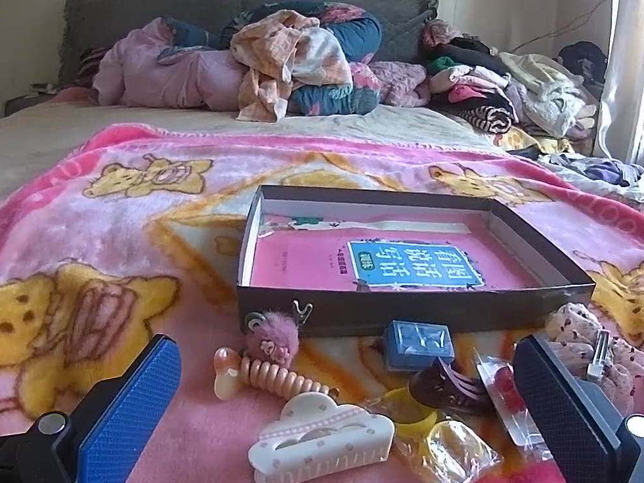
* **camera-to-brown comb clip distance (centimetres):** 21.6
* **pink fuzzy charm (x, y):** [274, 341]
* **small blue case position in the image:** [417, 347]
